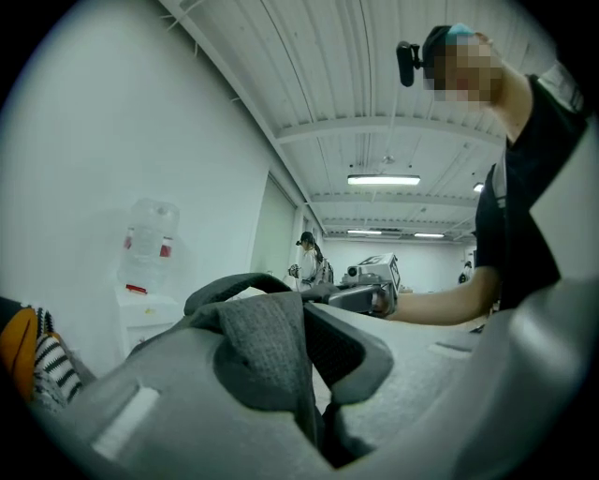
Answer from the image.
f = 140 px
Need depth of pixel 184,275 from the camera. In feet, please.
Depth: 2.8 feet.
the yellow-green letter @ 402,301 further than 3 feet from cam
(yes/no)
This image doesn't seem to have a yellow-green letter in it.
Can you see the ceiling lamp? (yes/no)
yes
